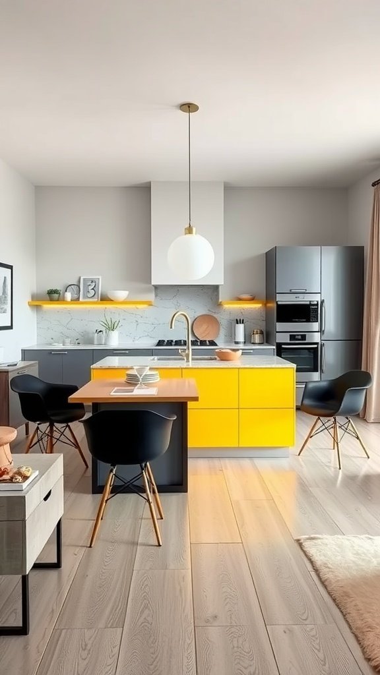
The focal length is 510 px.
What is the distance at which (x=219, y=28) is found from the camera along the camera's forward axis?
115 inches

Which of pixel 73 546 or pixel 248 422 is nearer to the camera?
pixel 73 546

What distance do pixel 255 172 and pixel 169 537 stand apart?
4467mm

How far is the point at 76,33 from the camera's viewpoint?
297 cm

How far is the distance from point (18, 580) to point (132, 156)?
4218 millimetres

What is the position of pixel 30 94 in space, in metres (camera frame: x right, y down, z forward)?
(-1.19, -1.80, 3.76)

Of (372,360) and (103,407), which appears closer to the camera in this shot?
(103,407)

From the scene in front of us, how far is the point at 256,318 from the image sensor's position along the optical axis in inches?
265

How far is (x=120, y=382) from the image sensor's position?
148 inches

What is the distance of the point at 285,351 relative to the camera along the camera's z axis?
242 inches

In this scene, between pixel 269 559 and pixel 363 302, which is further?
pixel 363 302

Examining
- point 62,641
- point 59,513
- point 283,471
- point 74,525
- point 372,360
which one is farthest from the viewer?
point 372,360

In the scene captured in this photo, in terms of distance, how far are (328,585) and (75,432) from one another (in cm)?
359

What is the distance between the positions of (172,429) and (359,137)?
3300mm

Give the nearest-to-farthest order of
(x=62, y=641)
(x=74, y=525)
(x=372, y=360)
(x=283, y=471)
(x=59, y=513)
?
1. (x=62, y=641)
2. (x=59, y=513)
3. (x=74, y=525)
4. (x=283, y=471)
5. (x=372, y=360)

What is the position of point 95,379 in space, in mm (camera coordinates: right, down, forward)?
(-772, 342, 4133)

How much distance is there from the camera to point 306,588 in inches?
88.7

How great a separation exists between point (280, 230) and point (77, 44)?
13.4 feet

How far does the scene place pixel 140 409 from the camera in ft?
11.3

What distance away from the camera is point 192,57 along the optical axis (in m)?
3.24

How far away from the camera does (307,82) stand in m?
3.60

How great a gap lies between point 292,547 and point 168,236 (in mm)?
4352

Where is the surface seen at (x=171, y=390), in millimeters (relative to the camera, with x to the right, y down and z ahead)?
(-119, 348, 3324)
